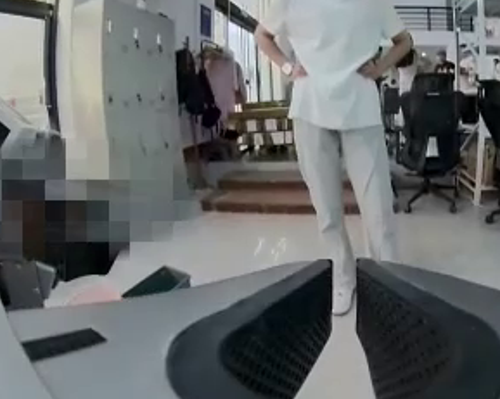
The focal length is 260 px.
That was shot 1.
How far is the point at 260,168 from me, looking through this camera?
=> approximately 2.97 metres
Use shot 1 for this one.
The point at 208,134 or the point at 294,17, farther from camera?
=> the point at 208,134
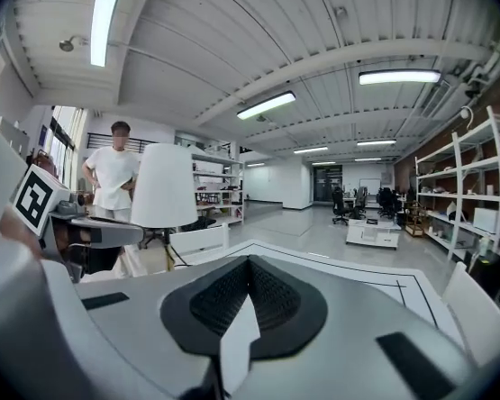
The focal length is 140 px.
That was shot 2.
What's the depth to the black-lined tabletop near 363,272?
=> approximately 0.36 metres
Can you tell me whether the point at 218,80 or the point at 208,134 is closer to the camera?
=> the point at 218,80
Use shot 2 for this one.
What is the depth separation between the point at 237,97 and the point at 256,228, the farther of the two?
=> approximately 1.55 metres
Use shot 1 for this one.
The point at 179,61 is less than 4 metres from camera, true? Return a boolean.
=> true
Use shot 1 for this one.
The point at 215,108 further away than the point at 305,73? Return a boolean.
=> true
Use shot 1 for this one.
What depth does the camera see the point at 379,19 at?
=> approximately 0.77 metres
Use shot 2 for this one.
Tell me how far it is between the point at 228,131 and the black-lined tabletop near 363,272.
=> approximately 4.42 metres
